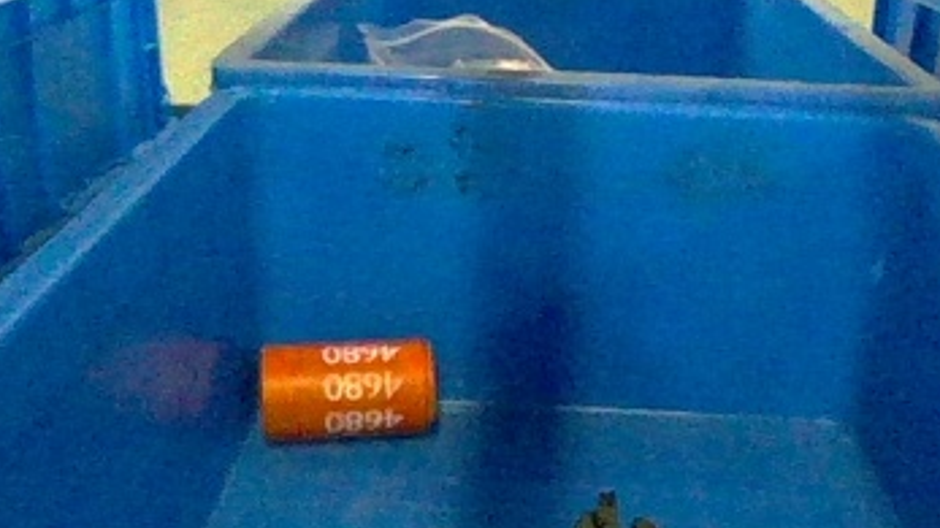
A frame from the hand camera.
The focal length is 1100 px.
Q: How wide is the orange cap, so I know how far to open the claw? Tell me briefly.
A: My estimate is 0.043 metres.
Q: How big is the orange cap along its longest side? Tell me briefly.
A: My estimate is 0.080 metres.
